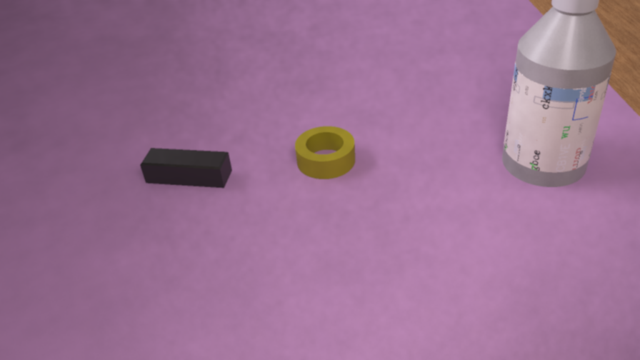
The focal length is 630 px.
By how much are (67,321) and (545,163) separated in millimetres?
364

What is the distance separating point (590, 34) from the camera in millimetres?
425

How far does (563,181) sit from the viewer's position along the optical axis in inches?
19.25

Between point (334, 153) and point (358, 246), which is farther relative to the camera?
point (334, 153)

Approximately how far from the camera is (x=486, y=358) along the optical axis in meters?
0.376

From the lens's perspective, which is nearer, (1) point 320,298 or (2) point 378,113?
(1) point 320,298

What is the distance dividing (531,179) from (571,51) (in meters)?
0.111

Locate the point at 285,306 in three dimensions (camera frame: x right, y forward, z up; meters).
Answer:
(-0.023, 0.419, -0.084)

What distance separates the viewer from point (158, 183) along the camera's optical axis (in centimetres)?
52.9

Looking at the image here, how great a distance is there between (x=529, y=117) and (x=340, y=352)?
223mm

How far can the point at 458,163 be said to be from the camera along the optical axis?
0.524 metres

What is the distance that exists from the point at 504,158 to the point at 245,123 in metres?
0.239

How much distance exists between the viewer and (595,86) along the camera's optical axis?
1.434 feet

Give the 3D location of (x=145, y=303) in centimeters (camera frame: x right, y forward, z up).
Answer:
(-12.0, 42.9, -8.5)

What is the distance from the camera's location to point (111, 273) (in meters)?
0.454

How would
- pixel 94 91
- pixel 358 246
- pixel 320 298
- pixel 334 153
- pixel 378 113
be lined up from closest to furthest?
pixel 320 298 < pixel 358 246 < pixel 334 153 < pixel 378 113 < pixel 94 91

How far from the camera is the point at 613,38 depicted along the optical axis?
1.949 m

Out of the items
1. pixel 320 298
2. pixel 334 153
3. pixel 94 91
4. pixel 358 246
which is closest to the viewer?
pixel 320 298

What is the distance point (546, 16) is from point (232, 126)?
11.51 inches

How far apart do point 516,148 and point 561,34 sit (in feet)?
0.322

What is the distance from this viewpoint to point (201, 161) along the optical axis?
0.514 metres

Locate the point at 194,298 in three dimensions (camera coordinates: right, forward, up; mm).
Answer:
(-86, 430, -81)
